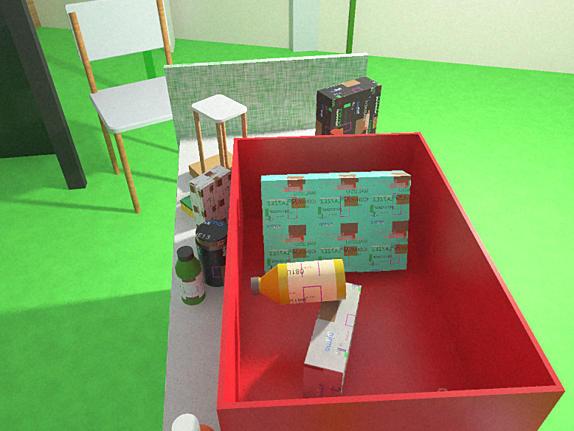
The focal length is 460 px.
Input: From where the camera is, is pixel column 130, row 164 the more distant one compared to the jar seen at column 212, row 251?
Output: Yes
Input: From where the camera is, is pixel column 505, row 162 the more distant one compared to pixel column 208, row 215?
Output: Yes
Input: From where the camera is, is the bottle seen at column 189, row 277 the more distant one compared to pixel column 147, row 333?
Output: No
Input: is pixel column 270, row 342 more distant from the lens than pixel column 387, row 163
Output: No
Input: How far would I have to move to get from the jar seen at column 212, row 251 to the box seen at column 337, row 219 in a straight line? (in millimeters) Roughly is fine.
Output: About 250 millimetres
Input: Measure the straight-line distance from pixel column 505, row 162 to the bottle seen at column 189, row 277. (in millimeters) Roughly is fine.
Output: About 2206 millimetres
